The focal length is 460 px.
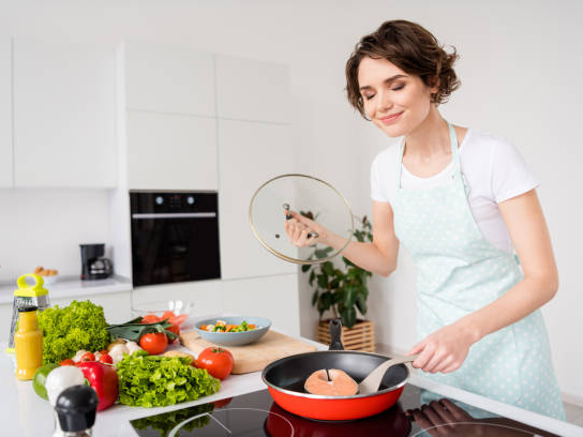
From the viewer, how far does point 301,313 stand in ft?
13.7

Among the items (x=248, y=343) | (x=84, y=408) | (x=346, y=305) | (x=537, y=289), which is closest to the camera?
(x=84, y=408)

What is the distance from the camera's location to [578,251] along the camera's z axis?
2876 mm

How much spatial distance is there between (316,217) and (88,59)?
246cm

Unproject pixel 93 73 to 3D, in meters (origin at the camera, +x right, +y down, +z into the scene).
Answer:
(-1.28, -0.94, 2.97)

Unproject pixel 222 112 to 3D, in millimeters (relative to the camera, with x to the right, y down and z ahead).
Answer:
(-482, -735, 3196)

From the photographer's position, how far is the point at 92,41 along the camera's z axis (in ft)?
10.8

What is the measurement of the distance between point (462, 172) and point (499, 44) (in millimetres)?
2401

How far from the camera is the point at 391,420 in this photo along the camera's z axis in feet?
2.85

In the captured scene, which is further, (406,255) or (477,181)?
(406,255)

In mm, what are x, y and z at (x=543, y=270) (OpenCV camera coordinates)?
(615, 127, 1126)

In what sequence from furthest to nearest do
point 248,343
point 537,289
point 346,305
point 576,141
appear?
1. point 346,305
2. point 576,141
3. point 248,343
4. point 537,289

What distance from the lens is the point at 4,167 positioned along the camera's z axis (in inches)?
106

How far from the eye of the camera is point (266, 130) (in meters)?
3.39

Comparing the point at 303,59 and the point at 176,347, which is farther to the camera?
the point at 303,59

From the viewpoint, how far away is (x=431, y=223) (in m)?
1.39

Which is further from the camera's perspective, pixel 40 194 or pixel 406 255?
pixel 406 255

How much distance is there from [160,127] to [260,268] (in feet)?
3.91

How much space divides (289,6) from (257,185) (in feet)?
6.37

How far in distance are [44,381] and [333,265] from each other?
3.48m

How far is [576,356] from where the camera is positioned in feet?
9.59

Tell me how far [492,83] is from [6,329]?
11.4 feet

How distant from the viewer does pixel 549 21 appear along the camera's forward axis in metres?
2.94
